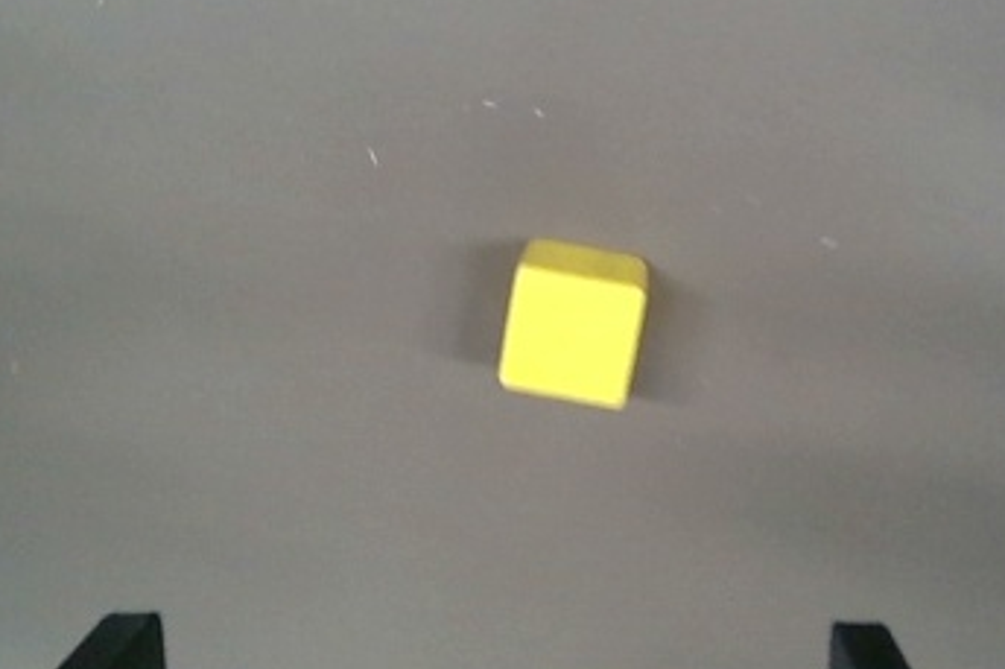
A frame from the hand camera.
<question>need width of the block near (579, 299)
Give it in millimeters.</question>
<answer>51 mm</answer>
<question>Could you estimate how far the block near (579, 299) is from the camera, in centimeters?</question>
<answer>43.6 cm</answer>
